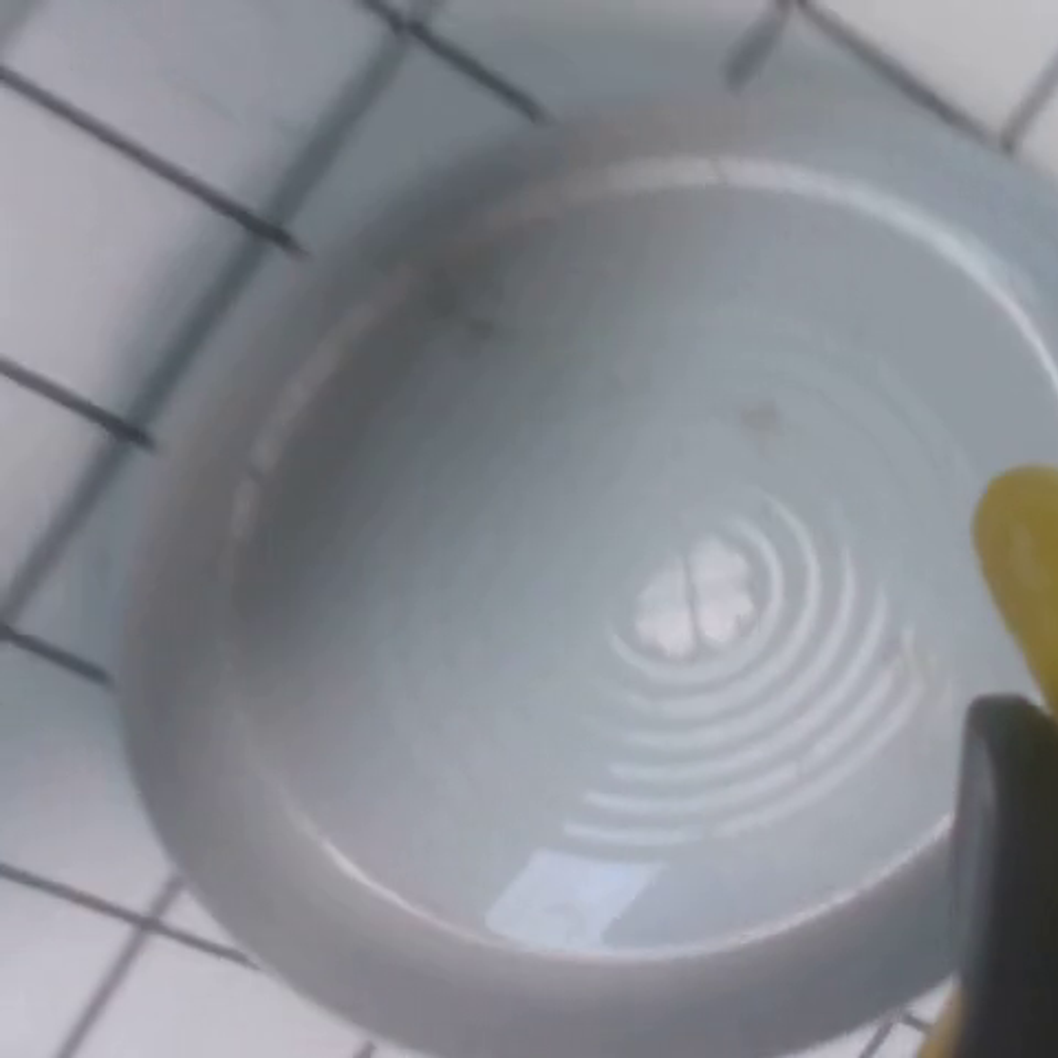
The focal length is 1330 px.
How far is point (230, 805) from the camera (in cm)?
22.6
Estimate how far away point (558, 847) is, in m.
0.248
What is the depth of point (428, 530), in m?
0.227
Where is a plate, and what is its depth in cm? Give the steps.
Position in the image: (441, 549)
Opposite edges: (333, 1011), (965, 140)
Size in the image = sqrt((965 - 333)^2 + (1011 - 140)^2) = 1076 px
True size ≈ 18.2 cm
Distance from the camera = focal length * true size / size in the image = 1330 * 18.2 / 1076 = 22.5 cm
